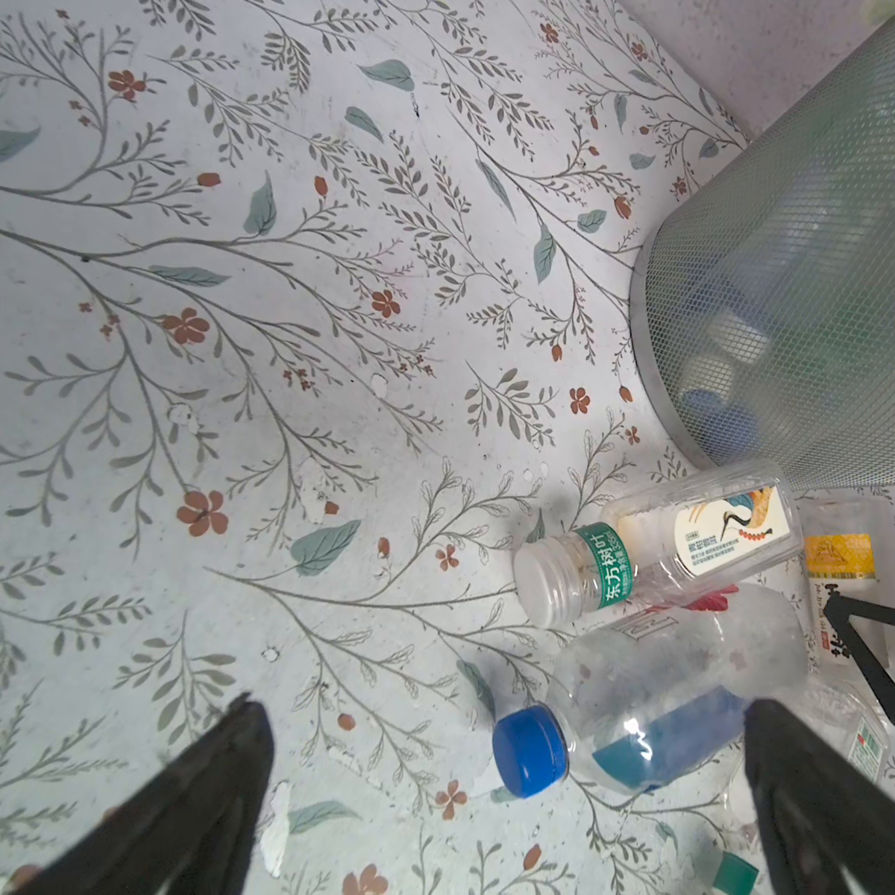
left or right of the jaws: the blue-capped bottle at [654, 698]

Right

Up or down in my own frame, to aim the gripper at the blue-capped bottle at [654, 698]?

Down

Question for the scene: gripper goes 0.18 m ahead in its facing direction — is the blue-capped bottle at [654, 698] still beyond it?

No

